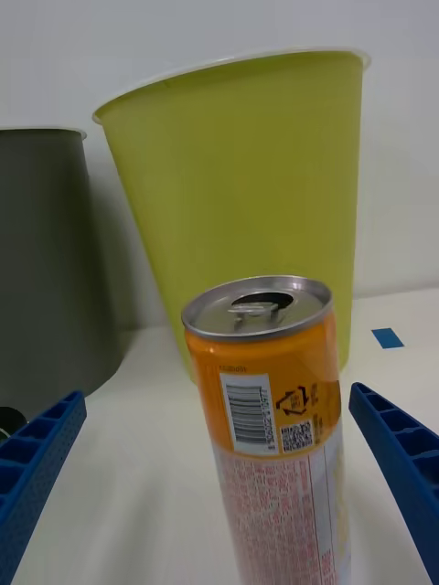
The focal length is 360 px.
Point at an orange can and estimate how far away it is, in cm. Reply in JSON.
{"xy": [267, 372], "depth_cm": 10.3}
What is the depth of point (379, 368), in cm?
29.8
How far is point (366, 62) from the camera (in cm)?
34.0
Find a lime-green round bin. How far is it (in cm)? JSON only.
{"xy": [221, 171], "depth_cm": 21.2}
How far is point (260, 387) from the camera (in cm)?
10.5
